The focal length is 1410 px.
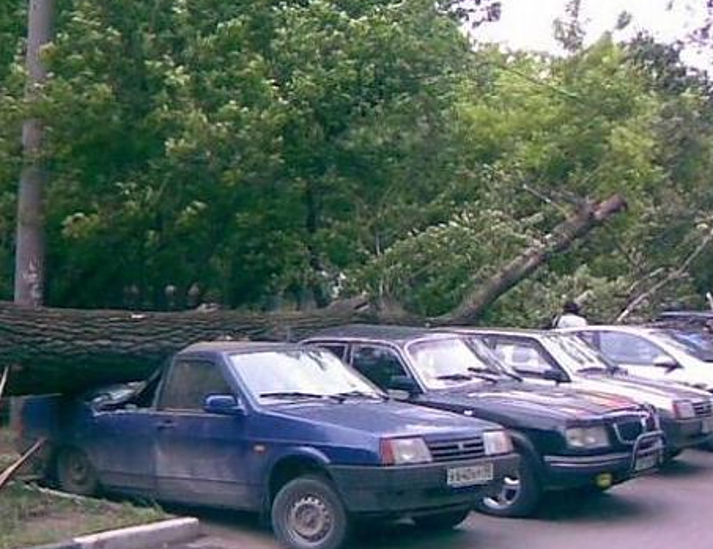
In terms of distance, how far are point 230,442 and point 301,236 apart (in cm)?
722

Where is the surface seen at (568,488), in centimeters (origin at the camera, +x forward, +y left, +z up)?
(1198, -181, -182)

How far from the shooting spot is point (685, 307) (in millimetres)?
32856

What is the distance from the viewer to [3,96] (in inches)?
595

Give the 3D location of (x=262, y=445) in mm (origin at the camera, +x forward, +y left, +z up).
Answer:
(10576, 705, -1282)

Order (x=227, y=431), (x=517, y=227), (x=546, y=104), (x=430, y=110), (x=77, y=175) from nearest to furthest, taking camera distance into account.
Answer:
(x=227, y=431) → (x=77, y=175) → (x=430, y=110) → (x=517, y=227) → (x=546, y=104)

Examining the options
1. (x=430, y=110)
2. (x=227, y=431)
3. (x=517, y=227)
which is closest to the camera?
(x=227, y=431)

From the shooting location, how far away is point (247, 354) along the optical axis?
11.5 m

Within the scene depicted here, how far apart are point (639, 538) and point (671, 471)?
433 cm

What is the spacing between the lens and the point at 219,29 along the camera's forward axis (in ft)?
52.5

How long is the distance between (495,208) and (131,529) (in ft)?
46.0

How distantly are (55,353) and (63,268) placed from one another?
521 centimetres

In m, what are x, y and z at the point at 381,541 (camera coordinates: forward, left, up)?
(10.86, -0.19, -2.05)

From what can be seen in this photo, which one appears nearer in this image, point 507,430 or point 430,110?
point 507,430

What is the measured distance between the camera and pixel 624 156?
28656 mm

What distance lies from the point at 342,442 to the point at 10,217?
7.36m

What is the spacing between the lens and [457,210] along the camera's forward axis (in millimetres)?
20446

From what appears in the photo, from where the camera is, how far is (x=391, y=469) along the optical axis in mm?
9903

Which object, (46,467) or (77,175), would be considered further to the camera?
(77,175)

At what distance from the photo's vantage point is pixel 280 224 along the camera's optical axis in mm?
17542

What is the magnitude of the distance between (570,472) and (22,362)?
4664 mm

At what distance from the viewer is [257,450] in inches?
418

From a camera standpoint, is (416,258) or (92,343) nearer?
(92,343)
